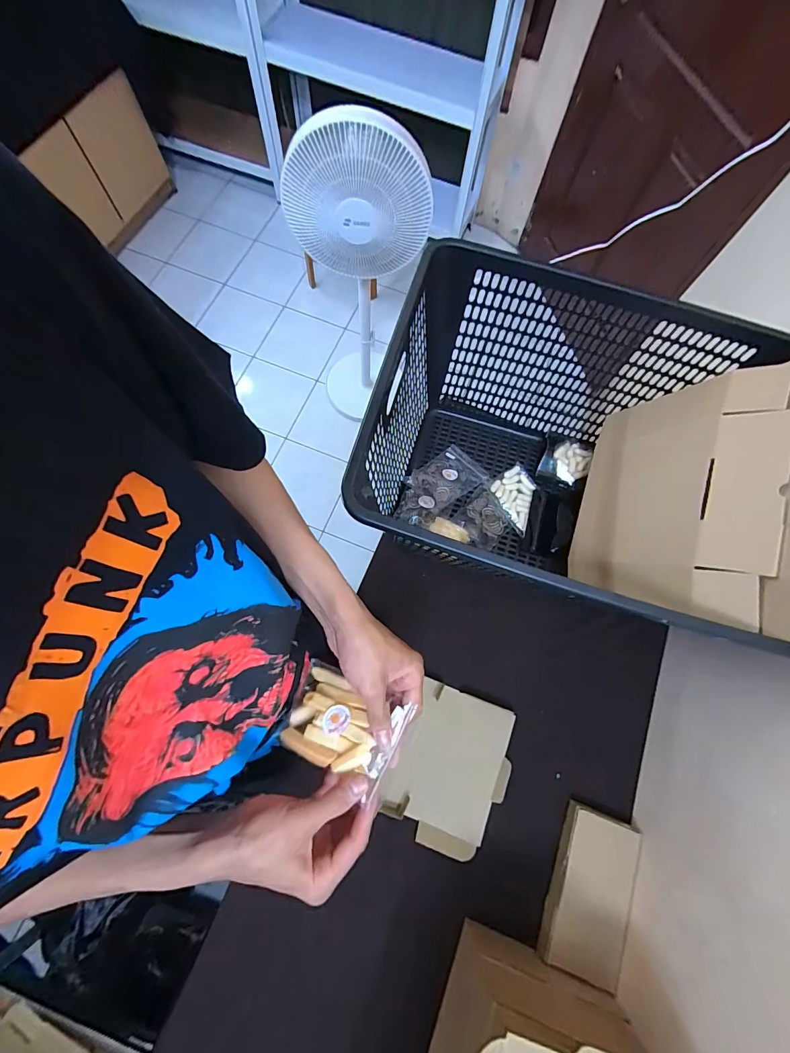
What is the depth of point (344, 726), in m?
0.397
